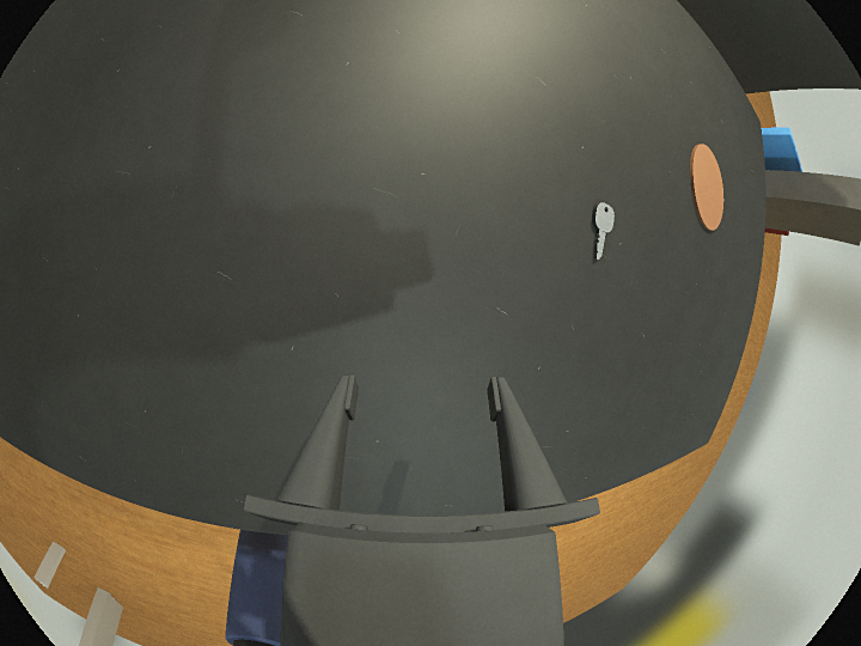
The off-center distance of the key from the gripper centerline is 11.9 cm right.
Relative to the jaws, the side-to-side position of the coaster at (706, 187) is 29.7 cm right.
From the hand's current position, the spot at (230, 113) is to the left.
Right now, the spot at (364, 220) is 8.2 cm from the gripper tips.
To bring the tool in line with the spot at (248, 66), nudge it left.
The coaster has a depth from the camera of 21.2 cm.
Only counting the approach direction, the spot at (230, 113) is forward of the fingertip plane by 8.5 cm.
